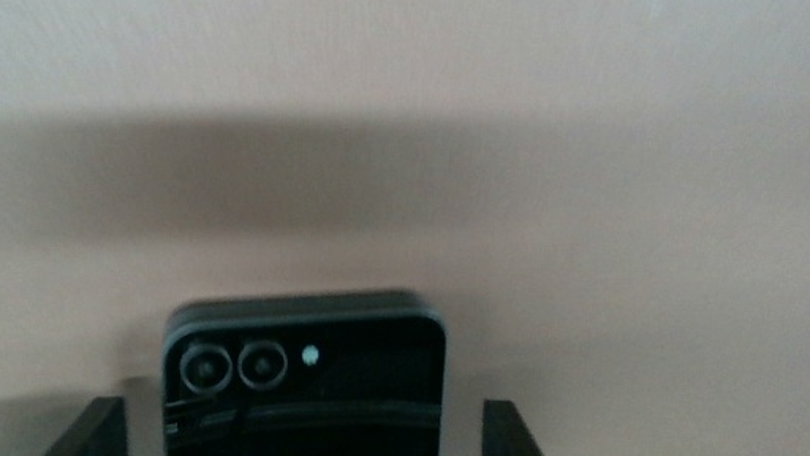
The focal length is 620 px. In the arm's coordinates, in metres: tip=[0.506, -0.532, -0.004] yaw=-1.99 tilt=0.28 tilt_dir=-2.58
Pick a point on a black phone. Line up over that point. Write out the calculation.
Black phone: at (301, 401)
Spot straight below the gripper: (305, 414)
Offset right in the picture ~ -0.003 m
Offset up in the picture ~ 0.011 m
Picture right, in the arm's axes = (cos(yaw), sin(yaw)) = (cos(-1.99), sin(-1.99)) = (-0.407, -0.913)
Picture up, in the arm's axes = (-sin(yaw), cos(yaw)) = (0.913, -0.407)
Move = offset right * picture right + offset up * picture up = -0.003 * (-0.407, -0.913) + 0.011 * (0.913, -0.407) = (0.011, -0.002) m
Goal = tip + move = (0.506, -0.532) + (0.011, -0.002) = (0.517, -0.534) m
Distance to move = sqrt(0.011**2 + (-0.002)**2) = 0.011 m
Lined up before the move (within 0.02 m)? 0.011 < 0.02, so yes
